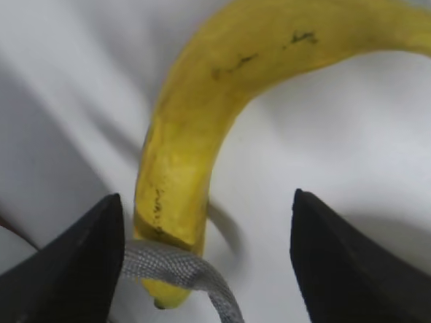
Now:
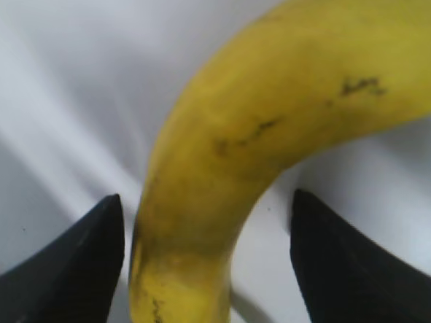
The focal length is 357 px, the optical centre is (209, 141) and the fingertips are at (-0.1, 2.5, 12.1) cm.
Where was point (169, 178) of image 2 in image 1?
[176, 97]
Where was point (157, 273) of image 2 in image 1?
[161, 167]
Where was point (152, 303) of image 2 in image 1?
[155, 192]
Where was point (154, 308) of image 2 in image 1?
[156, 196]
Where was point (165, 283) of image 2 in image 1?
[166, 176]
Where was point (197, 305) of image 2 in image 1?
[188, 193]
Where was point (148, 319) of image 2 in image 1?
[150, 206]
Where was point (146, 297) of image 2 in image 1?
[151, 187]
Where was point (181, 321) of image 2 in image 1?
[175, 206]
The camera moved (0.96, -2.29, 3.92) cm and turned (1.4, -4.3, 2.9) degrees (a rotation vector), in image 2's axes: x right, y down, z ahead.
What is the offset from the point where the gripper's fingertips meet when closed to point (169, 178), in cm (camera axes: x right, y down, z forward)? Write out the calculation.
Same point in image 1: (176, 97)
Lens distortion: small
Without the rotation = (176, 97) rotated by (-1.4, 4.3, -2.9) degrees = (201, 107)
Disparity in y = 107 - 178 = -71 px
Pixels from centre = 107 - 141 = -34 px
Depth = (focal length * move down - pixels from centre * move ahead) / disparity = (357 * (-2.29) - (-34) * 3.92) / (-71) = (-817.53 - (-133.28)) / (-71) = -684.25 / (-71) = 9.6 cm
Right of the camera = (x - centre x) * depth / focal length = (169 - 209) * 9.6 / 357 = -1.1 cm
Down from the camera = (y - centre y) * depth / focal length = (178 - 141) * 9.6 / 357 = 1.0 cm
From the fingertips = (right, down, depth) - fingertips = (-1.1, 1.0, 9.6) - (-0.1, 2.5, 12.1) = (-1.0, -1.5, -2.5) cm
Between the fingers? no
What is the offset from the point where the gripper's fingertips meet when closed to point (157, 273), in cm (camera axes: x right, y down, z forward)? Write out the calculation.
Same point in image 1: (161, 167)
Lens distortion: small
Without the rotation = (161, 167) rotated by (-1.4, 4.3, -2.9) degrees = (190, 177)
Disparity in y = 177 - 273 = -96 px
Pixels from centre = 177 - 141 = 36 px
Depth = (focal length * move down - pixels from centre * move ahead) / disparity = (357 * (-2.29) - 36 * 3.92) / (-96) = (-817.53 - 141.12) / (-96) = -958.65 / (-96) = 10.0 cm
Right of the camera = (x - centre x) * depth / focal length = (157 - 209) * 10.0 / 357 = -1.5 cm
Down from the camera = (y - centre y) * depth / focal length = (273 - 141) * 10.0 / 357 = 3.7 cm
From the fingertips = (right, down, depth) - fingertips = (-1.5, 3.7, 10.0) - (-0.1, 2.5, 12.1) = (-1.4, 1.2, -2.1) cm
Between the fingers? yes
